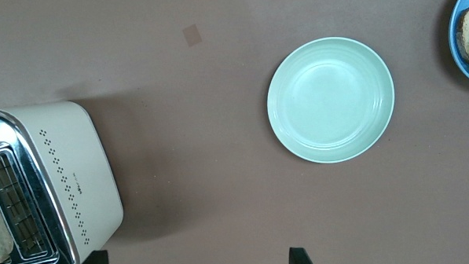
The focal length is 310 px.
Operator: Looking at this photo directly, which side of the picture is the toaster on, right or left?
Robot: left
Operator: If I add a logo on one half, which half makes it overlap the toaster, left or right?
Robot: left
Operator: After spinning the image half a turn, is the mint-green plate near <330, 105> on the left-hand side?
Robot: yes
